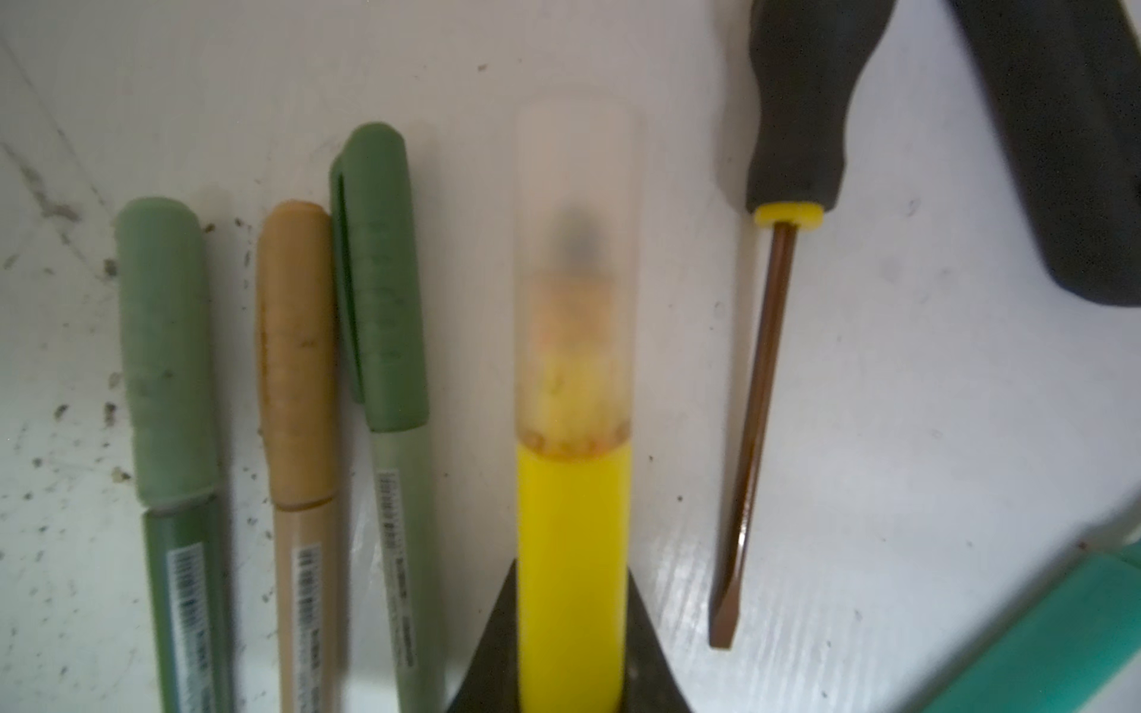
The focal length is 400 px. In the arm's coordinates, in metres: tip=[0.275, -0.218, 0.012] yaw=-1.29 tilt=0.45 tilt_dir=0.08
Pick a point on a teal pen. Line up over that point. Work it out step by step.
Teal pen: at (164, 300)
Where the gripper would land: (565, 579)
Offset right in the image ≈ -0.081 m
Offset up in the image ≈ 0.062 m
Image right, in the arm's axes = (cos(yaw), sin(yaw)) = (cos(-1.29), sin(-1.29)) = (0.277, -0.961)
Image up, in the arm's axes = (-sin(yaw), cos(yaw)) = (0.961, 0.277)
Move = offset right × image right + offset up × image up = -0.081 × (0.277, -0.961) + 0.062 × (0.961, 0.277) = (0.037, 0.095) m
New position = tip + move = (0.275, -0.218) + (0.037, 0.095) = (0.312, -0.123) m
Length of the move = √(0.037² + 0.095²) = 0.102 m
Already lined up (within 0.02 m)? 0.102 ≥ 0.02, so no
